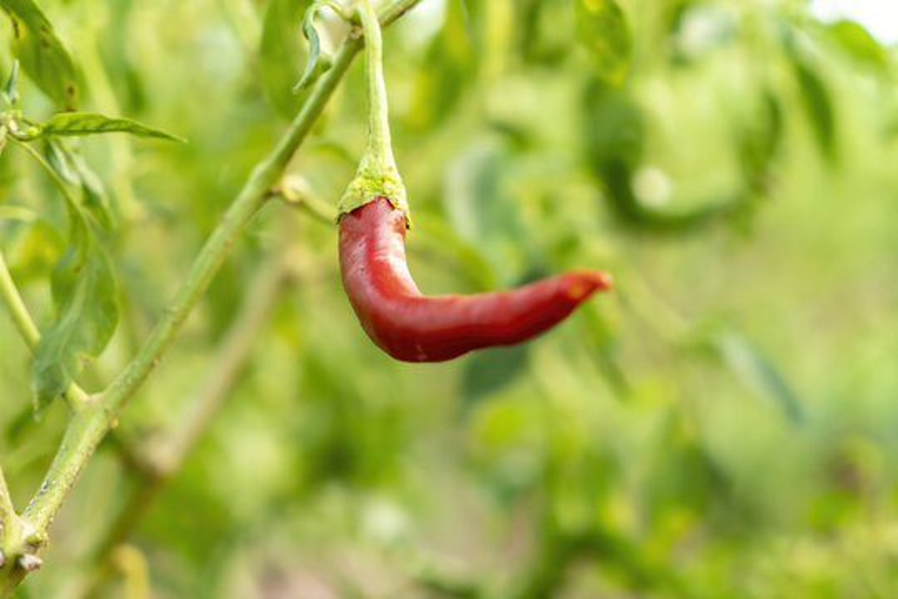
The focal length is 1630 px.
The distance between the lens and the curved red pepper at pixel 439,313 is 31.6 cm.
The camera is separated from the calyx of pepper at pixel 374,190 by 33.3 cm.
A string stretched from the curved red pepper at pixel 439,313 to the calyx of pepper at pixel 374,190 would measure 3.3 cm.
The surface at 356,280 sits 32.7 cm from the camera.
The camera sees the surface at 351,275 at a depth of 32.8 cm.
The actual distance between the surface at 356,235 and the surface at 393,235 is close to 0.8 cm.
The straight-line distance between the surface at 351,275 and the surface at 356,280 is 0.2 cm.
